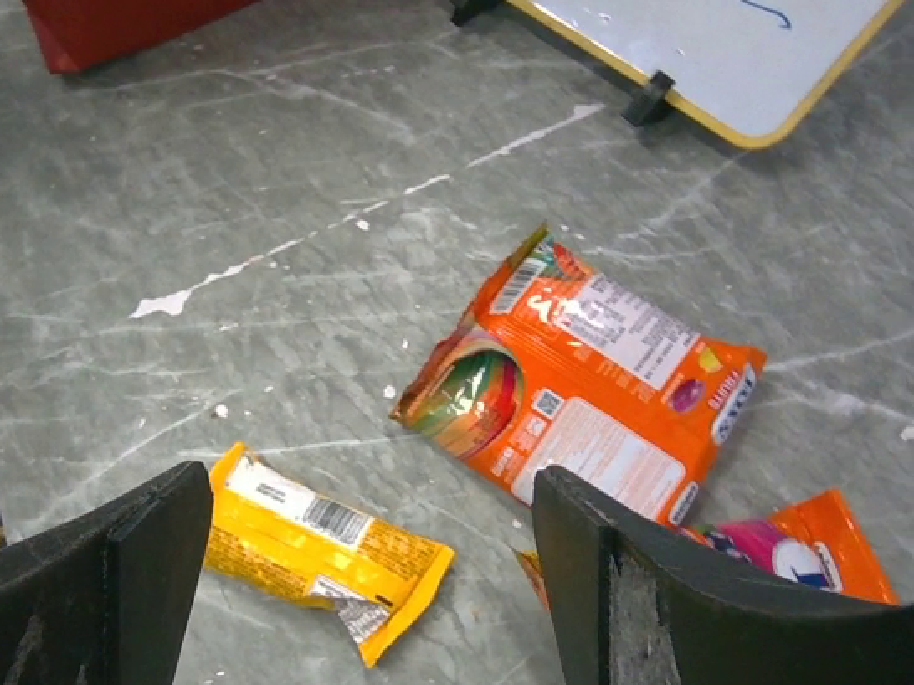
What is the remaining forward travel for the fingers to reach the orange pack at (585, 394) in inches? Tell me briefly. 5 inches ahead.
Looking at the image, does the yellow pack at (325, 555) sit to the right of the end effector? No
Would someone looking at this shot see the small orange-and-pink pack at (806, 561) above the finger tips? No.
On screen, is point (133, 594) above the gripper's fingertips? No.
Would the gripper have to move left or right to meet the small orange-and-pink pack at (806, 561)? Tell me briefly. That's right.
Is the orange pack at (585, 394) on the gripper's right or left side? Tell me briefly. The answer is right.
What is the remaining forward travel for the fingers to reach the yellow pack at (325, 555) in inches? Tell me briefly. Something like 2 inches.
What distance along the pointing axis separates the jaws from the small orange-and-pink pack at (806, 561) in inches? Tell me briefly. The small orange-and-pink pack at (806, 561) is 2 inches ahead.
